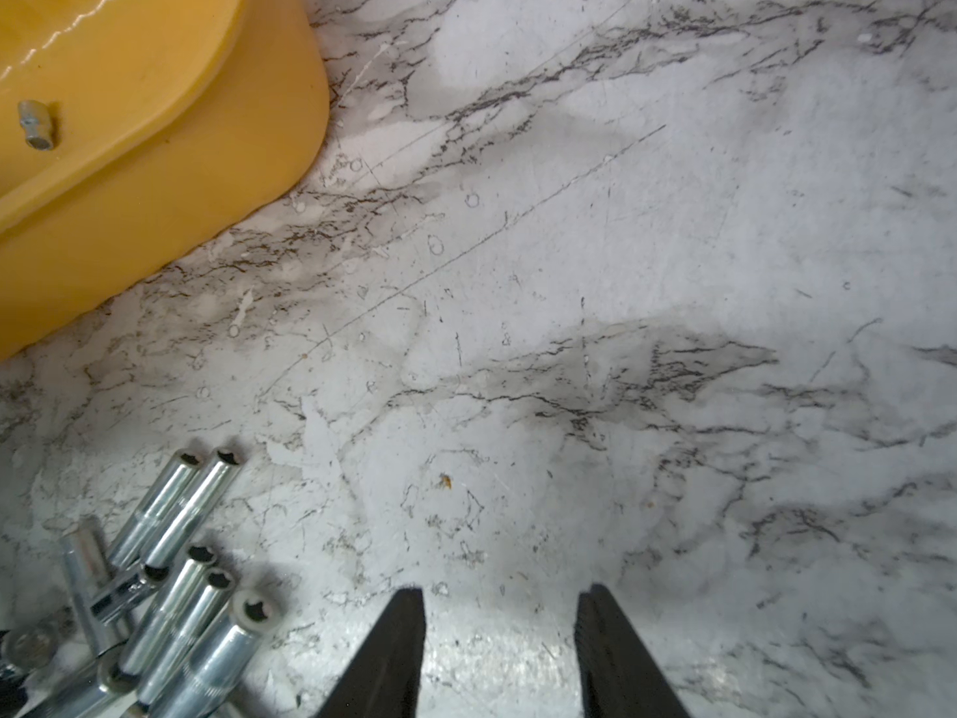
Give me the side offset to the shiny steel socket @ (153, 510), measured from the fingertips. 137 mm left
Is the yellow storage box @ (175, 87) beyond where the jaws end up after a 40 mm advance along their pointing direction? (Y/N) Y
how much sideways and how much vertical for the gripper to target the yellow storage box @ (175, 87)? 93 mm left, 99 mm up
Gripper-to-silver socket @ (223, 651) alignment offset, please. 97 mm left, 61 mm down
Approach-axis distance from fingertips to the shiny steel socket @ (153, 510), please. about 66 mm
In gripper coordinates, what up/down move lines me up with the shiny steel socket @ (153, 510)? 34 mm down
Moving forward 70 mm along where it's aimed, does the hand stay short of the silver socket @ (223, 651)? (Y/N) N
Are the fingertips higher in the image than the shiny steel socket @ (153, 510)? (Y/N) N
